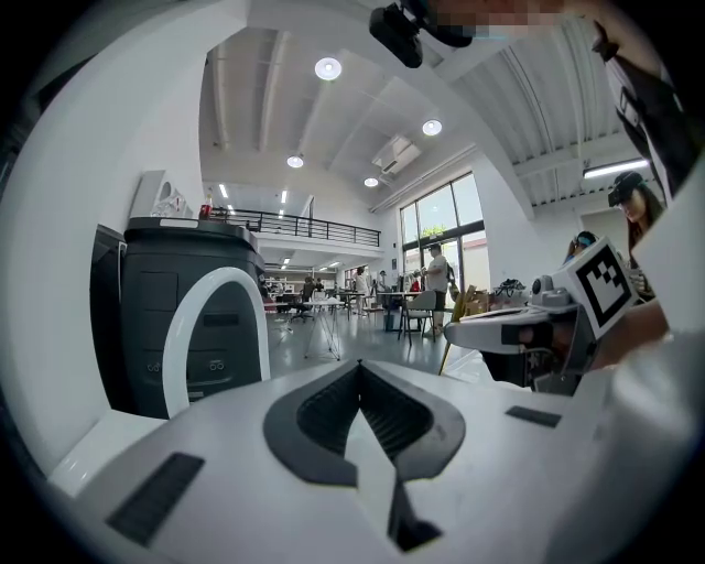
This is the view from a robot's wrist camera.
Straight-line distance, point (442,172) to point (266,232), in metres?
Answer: 5.80 metres
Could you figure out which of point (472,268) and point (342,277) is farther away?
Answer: Point (342,277)
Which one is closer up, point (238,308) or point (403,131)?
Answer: Point (238,308)
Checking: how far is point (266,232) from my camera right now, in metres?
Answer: 4.82 metres
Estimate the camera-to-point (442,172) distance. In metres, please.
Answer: 4.22 metres
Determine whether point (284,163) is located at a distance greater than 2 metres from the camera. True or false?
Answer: True
